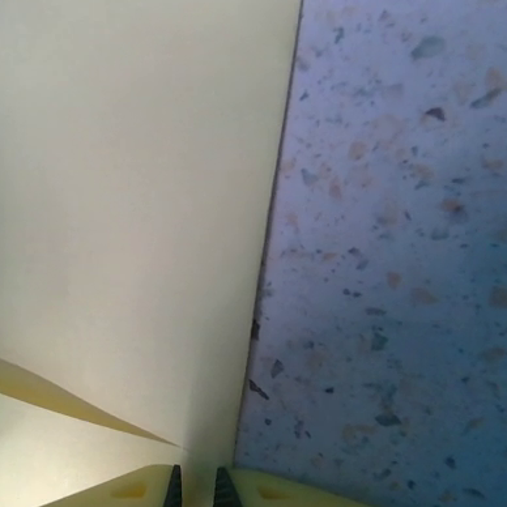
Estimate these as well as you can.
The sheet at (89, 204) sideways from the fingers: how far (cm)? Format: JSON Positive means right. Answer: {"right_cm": -2.1}
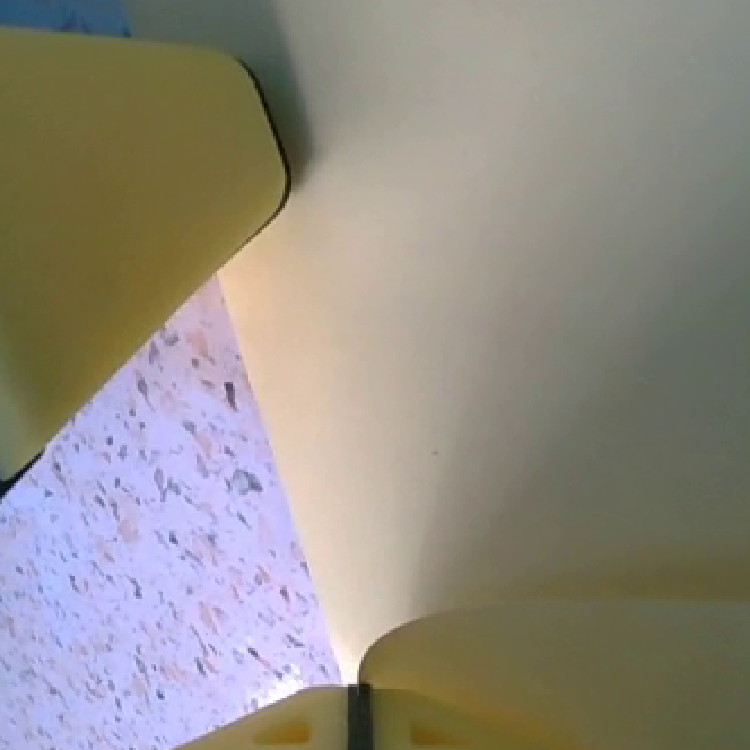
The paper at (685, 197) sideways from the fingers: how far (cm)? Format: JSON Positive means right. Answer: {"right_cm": 2.2}
